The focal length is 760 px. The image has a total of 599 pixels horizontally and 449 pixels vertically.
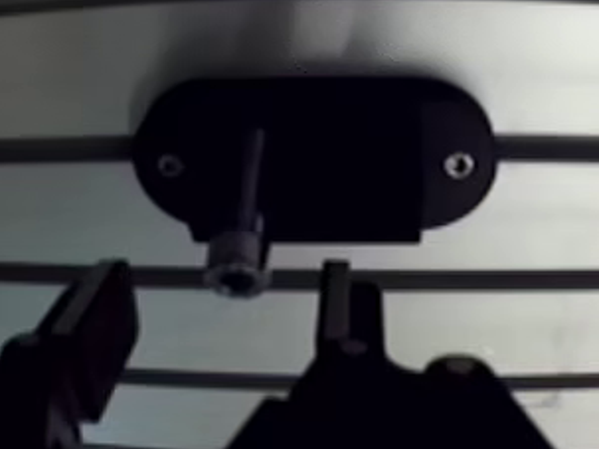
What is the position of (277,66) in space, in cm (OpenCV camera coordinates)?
(-0.6, -4.3, 20.6)

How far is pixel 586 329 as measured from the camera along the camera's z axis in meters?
0.252

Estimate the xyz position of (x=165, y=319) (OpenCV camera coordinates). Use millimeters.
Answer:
(-48, 34, 266)

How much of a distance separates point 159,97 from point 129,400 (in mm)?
137

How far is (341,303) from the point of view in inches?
5.93

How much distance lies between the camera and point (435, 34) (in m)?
0.197

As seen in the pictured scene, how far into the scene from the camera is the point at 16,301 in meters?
0.268

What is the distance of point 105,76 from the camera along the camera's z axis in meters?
0.213

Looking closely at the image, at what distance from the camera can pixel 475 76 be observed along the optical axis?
0.202 m

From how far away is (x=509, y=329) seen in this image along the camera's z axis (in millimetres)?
254

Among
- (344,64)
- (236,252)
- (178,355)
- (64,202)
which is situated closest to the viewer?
(236,252)

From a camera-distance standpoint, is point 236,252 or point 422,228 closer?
point 236,252

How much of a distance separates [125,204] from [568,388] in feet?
0.574

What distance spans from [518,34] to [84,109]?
127 millimetres

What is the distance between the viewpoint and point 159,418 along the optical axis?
299 millimetres

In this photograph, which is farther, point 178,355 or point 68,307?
point 178,355

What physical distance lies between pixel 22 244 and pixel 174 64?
0.092 meters

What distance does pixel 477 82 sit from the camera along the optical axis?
20.3cm

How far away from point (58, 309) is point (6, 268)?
0.120 meters

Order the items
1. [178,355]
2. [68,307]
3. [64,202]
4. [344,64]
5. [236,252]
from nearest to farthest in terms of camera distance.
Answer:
[68,307] → [236,252] → [344,64] → [64,202] → [178,355]

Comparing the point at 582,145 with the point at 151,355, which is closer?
the point at 582,145

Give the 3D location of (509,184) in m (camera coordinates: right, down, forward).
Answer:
(0.063, -0.012, 0.221)
